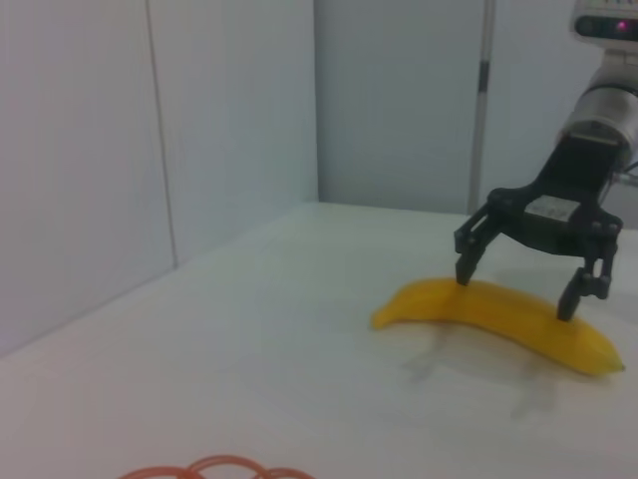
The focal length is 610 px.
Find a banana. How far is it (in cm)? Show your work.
Pixel: (439, 299)
Endpoints: (393, 297), (613, 345)
Size in the image = √((613 − 393)² + (345 − 297)²) = 225 px
Real size ≈ 16.6 cm
Distance = focal length × real size ÷ size in the image = 610 × 16.6 ÷ 225 = 45.0 cm
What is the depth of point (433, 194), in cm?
89.2
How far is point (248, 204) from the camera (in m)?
0.77
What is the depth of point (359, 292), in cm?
57.7
